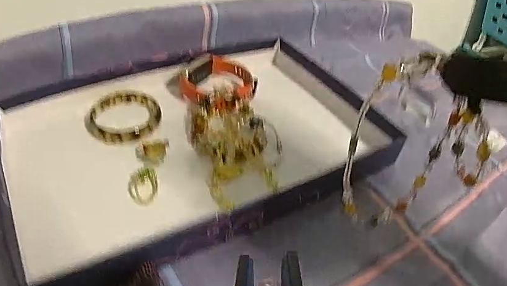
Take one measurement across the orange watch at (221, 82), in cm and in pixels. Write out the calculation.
True size ≈ 7.1 cm
Opposite edges: (179, 75), (256, 88)
Size in the image = √((256 − 179)² + (88 − 75)²) = 78 px
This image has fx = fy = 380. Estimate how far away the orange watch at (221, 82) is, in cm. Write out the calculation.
Distance = focal length × true size ÷ size in the image = 380 × 7.1 ÷ 78 = 34.6 cm
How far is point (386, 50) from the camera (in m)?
0.495
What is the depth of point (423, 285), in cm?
23.2
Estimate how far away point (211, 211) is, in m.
0.251
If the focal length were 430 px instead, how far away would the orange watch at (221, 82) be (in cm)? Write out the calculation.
Distance = focal length × true size ÷ size in the image = 430 × 7.1 ÷ 78 = 39.1 cm
